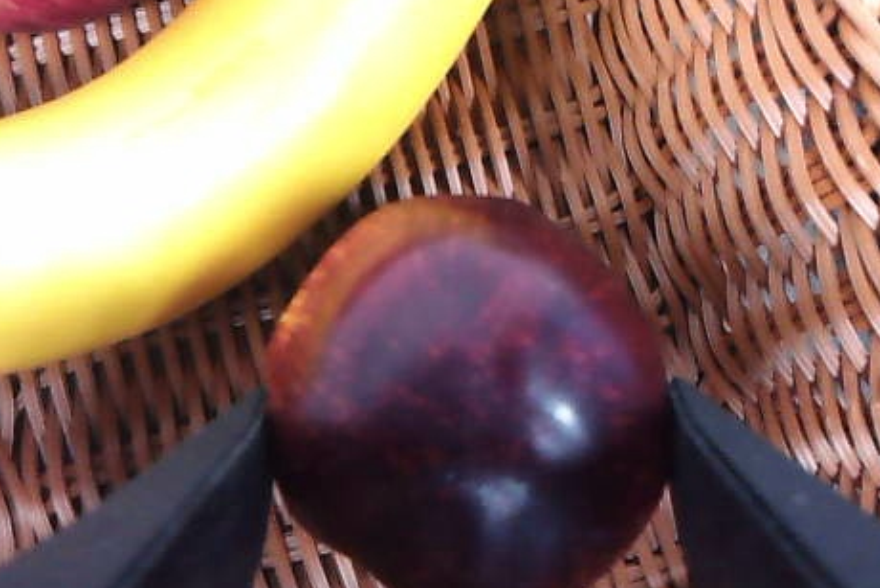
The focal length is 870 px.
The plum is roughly 5.3 centimeters across.
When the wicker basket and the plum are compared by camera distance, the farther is the wicker basket.
